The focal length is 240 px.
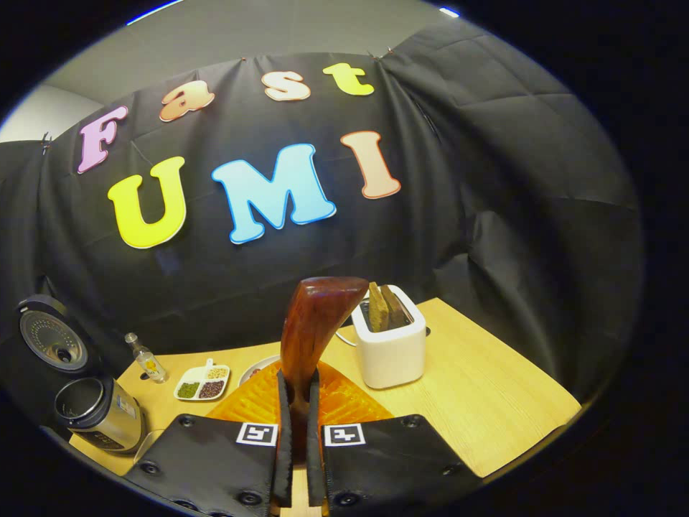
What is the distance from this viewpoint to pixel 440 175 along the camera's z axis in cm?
85.5

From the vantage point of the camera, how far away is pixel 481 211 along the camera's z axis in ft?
2.657

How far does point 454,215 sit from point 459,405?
820mm

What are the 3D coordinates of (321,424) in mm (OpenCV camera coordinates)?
(-5, 75, 69)

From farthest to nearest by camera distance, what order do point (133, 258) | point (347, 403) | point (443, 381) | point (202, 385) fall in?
point (133, 258), point (202, 385), point (443, 381), point (347, 403)

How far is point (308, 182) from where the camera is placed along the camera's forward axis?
29.99 inches

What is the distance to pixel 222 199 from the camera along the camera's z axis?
675mm

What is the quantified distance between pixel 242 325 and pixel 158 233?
48.9 cm

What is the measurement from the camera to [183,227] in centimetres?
63.3

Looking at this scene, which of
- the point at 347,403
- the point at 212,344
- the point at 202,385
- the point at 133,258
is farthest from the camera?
the point at 212,344

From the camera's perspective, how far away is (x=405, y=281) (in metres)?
0.928

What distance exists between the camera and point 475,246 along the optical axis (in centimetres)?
85.4

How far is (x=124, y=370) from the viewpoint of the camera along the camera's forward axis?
1.744 feet

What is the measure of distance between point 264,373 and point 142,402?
635mm

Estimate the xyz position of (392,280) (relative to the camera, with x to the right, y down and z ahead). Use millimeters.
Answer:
(193, 97, 907)

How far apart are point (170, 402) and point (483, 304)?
1.130 m

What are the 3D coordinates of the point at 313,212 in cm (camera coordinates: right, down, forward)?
(-10.1, -18.1, 77.7)

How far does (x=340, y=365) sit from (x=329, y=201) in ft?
1.958

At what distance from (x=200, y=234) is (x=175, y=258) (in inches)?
5.34

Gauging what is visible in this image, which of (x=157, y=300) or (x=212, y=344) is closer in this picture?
(x=157, y=300)

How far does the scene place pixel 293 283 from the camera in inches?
30.82

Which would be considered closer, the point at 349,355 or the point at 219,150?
the point at 349,355

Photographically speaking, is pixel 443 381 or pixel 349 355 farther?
pixel 349 355
